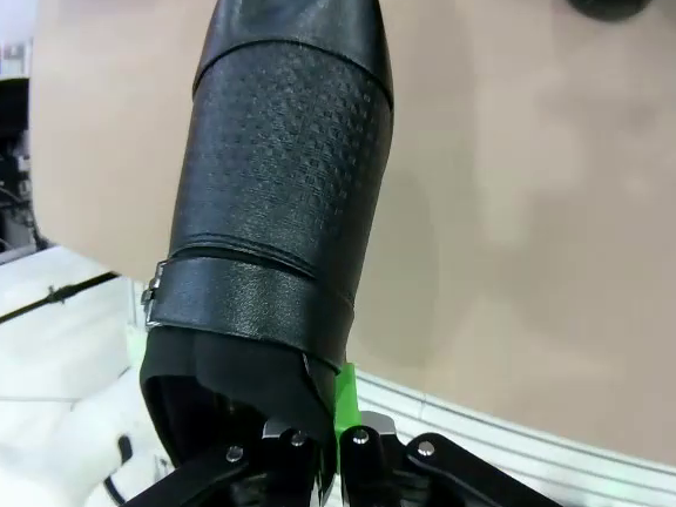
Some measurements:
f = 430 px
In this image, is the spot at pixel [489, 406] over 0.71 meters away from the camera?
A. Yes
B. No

B

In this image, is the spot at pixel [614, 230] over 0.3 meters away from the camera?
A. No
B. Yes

A

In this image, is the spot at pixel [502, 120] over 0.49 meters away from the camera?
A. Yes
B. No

B

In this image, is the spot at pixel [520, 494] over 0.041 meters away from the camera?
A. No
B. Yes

B

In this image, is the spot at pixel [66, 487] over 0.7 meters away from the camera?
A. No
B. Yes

A

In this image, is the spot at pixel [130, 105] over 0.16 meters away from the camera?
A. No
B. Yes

B

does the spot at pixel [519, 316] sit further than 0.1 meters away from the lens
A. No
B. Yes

B

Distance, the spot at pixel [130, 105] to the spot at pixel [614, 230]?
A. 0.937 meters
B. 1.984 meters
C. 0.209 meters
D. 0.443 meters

D

